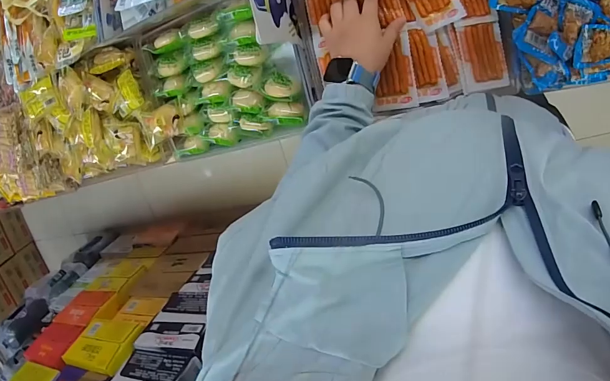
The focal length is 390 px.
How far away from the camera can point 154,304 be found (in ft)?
4.135

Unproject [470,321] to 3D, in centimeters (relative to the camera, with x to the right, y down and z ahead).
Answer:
(8.2, 6.9, 17.8)

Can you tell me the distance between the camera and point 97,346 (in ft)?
3.209

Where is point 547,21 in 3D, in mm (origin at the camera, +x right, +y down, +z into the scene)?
(332, -234, 420)

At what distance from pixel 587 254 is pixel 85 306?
151.5cm

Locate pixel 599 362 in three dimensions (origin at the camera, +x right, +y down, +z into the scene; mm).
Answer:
(139, 90, 134)

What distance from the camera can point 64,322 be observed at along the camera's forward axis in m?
1.154

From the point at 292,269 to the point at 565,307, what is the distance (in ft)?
0.497

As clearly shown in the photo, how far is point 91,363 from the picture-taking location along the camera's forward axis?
0.905 metres

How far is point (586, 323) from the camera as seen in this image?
14.7 cm

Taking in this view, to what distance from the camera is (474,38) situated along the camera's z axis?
1.584 feet

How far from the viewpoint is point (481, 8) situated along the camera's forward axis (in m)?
0.464

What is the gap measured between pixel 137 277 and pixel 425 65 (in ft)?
4.450

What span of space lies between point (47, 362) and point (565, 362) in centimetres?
135.6

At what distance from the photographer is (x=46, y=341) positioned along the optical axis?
3.413 ft

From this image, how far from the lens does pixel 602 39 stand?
403 mm
